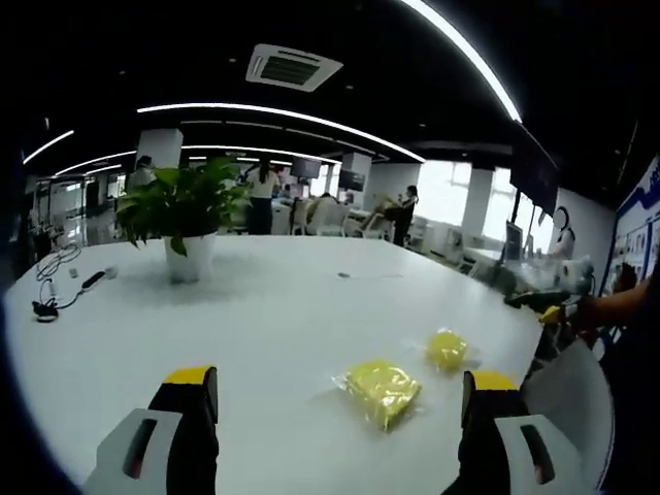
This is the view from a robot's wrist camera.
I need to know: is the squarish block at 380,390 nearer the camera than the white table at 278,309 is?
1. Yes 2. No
1.
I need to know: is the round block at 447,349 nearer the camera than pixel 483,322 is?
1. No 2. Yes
2.
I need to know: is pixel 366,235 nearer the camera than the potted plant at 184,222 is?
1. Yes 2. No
2.
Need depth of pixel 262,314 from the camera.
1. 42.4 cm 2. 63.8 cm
1.
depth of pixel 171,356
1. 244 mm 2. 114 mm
1.
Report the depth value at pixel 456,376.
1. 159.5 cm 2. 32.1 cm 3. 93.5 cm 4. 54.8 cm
2.
